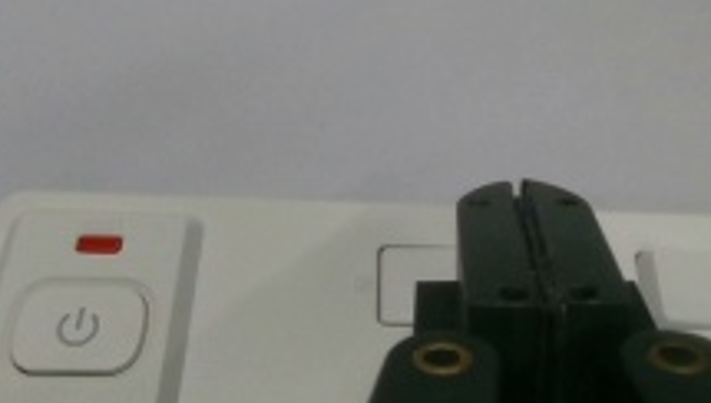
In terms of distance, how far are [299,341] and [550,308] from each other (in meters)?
0.05

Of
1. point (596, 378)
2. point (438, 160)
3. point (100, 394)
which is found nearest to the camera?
point (596, 378)

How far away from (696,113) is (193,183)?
118 millimetres

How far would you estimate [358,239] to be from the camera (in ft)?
0.39

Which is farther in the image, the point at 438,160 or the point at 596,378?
the point at 438,160

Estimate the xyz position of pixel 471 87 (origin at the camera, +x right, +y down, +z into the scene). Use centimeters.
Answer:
(2.8, -2.7, 16.8)

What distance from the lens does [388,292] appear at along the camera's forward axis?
0.376ft

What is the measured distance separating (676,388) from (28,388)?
0.09m

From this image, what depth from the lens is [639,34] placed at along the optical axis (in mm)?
178

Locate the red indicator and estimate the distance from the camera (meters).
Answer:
(97, 246), 0.116 meters

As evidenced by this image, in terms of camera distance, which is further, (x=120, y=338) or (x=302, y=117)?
(x=302, y=117)

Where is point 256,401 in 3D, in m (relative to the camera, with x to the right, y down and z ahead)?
(-0.014, 0.029, 0.106)

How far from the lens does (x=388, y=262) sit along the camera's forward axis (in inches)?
4.62

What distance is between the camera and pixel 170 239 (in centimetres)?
11.7

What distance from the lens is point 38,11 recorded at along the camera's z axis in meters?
0.18

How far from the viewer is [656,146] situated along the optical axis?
0.16 meters

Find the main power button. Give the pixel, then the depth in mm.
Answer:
(81,328), 109 mm

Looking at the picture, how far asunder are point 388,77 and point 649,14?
7.4 centimetres

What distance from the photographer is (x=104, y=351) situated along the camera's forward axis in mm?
107
